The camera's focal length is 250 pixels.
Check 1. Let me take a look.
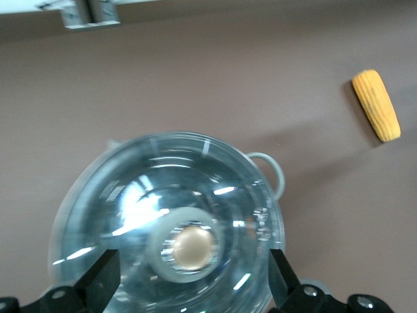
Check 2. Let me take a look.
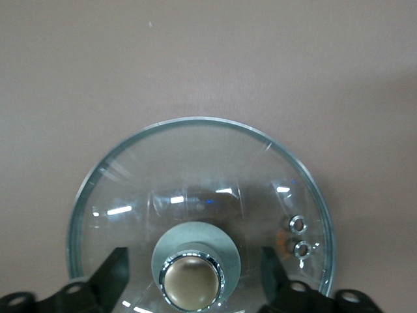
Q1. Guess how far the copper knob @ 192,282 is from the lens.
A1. Close to 6.6 inches.

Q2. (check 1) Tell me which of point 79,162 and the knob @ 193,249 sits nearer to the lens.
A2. The knob @ 193,249 is closer.

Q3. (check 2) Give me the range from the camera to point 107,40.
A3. 8.7 inches from the camera.

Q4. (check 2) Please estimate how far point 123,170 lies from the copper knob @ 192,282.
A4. It's about 4.5 inches.

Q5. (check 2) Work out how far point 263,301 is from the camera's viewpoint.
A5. Around 8.8 inches.

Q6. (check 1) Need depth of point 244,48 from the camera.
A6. Around 19.2 inches.

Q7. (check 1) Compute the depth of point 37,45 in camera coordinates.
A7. The depth is 15.5 inches.

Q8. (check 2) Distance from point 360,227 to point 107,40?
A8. Estimated: 10.9 inches.

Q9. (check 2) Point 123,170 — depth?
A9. Somewhere near 8.9 inches.

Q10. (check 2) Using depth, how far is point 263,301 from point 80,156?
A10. It's about 8.2 inches.

